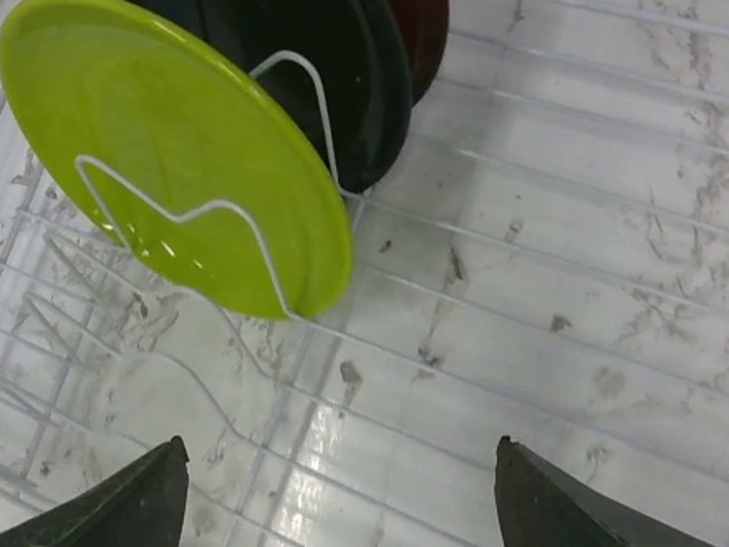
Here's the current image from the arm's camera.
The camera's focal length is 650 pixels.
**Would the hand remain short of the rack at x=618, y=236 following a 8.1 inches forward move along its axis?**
no

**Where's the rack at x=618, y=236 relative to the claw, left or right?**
right

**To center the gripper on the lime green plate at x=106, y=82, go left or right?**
left

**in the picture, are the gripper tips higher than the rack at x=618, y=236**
no

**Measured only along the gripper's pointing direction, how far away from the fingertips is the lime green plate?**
4.9 inches

